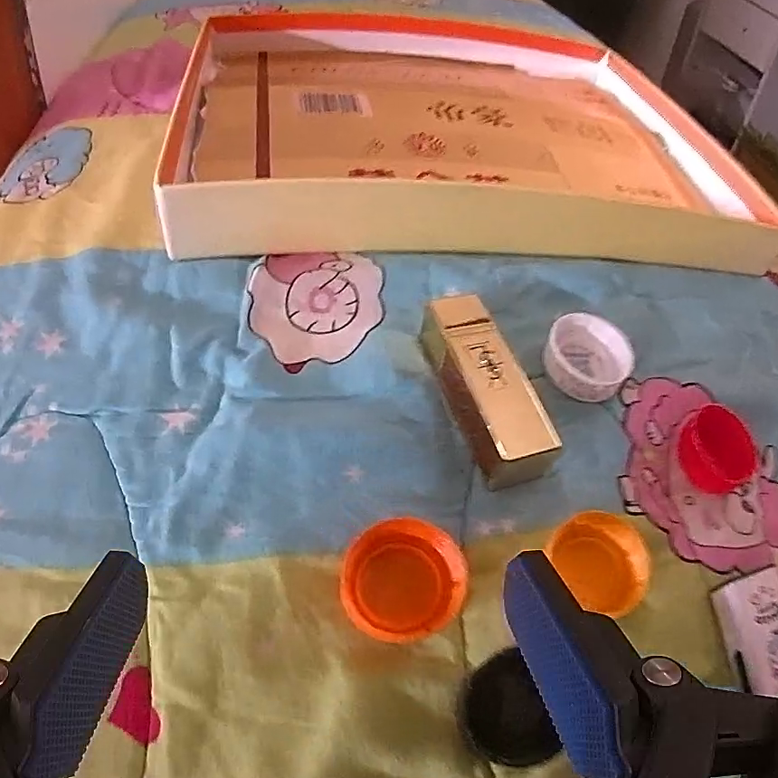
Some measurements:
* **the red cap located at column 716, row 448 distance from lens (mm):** 161
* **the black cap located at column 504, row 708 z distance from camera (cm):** 11.3
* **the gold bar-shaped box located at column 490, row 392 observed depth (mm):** 154
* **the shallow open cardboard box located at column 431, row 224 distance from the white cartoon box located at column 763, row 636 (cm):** 18.1
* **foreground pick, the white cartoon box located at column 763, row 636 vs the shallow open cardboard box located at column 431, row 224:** white cartoon box
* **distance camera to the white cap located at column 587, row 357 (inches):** 7.0
